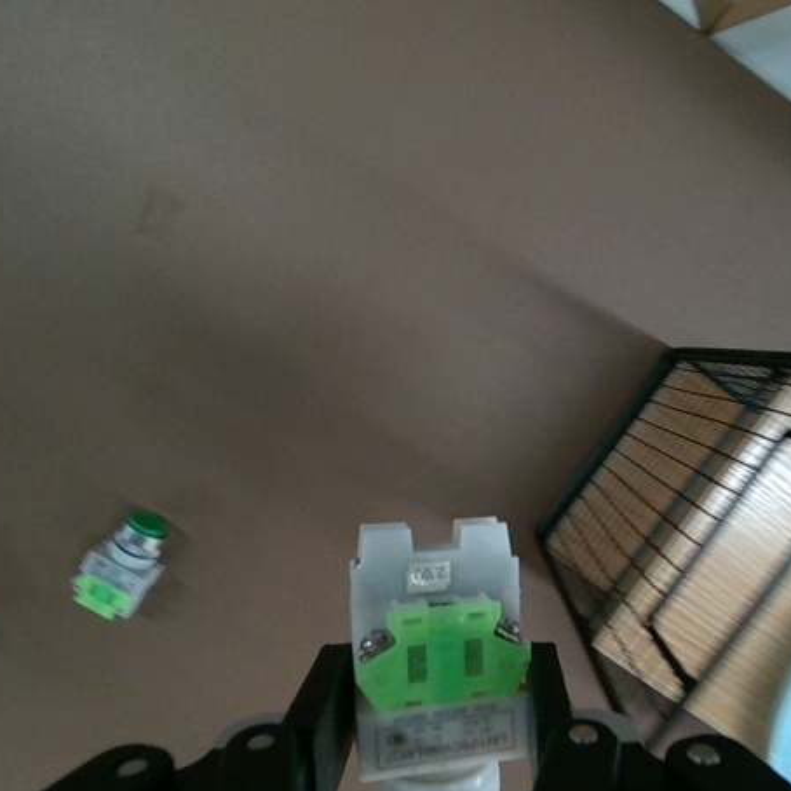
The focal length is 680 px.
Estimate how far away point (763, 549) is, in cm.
30.1
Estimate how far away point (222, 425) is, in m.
0.439
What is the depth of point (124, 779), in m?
0.103
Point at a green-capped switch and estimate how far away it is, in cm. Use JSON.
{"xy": [119, 570], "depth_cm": 42.0}
